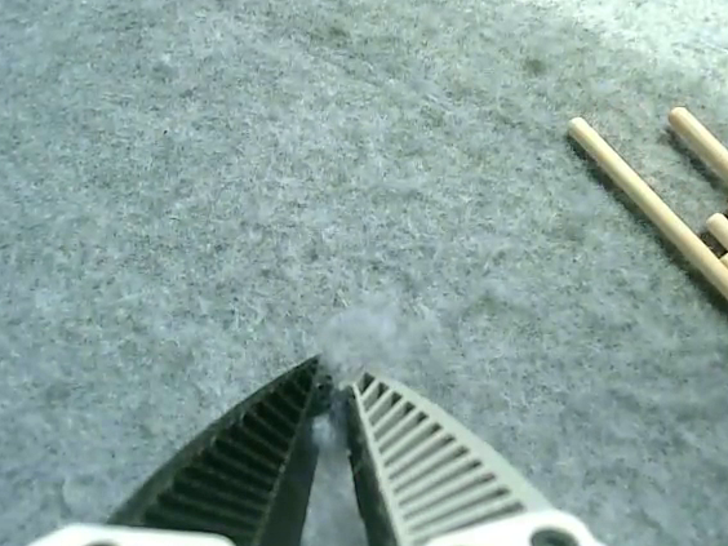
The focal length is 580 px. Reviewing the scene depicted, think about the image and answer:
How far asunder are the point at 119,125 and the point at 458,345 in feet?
0.42

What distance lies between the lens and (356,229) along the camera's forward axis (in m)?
0.18

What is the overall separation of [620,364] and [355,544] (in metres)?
0.09

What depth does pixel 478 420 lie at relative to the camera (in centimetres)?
15.7

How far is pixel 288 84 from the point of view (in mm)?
194

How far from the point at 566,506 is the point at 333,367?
7.0cm

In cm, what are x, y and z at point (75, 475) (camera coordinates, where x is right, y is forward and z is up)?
(-7.5, 15.3, -5.3)

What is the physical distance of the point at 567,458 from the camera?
154 mm

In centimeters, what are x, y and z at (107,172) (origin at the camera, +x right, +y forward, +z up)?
(-8.0, 18.3, 3.1)

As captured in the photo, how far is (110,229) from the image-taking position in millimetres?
177

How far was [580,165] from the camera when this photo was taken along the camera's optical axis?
184 millimetres

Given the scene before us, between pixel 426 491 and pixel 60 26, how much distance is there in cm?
20.0

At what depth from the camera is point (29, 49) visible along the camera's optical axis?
20.0 cm

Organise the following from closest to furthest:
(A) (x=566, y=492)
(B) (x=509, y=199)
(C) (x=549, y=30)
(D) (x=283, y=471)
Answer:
1. (D) (x=283, y=471)
2. (A) (x=566, y=492)
3. (B) (x=509, y=199)
4. (C) (x=549, y=30)

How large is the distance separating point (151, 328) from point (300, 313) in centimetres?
4.2

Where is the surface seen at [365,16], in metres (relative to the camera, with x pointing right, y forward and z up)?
(0.001, 0.204, 0.089)

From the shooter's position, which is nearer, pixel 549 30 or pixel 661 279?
pixel 661 279

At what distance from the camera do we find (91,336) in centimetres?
16.5

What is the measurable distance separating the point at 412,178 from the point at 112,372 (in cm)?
10.4

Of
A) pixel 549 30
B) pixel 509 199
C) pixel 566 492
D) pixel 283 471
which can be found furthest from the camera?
pixel 549 30

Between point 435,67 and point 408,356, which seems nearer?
point 408,356

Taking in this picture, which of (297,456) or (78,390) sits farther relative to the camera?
(78,390)

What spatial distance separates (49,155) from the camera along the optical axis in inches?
7.30
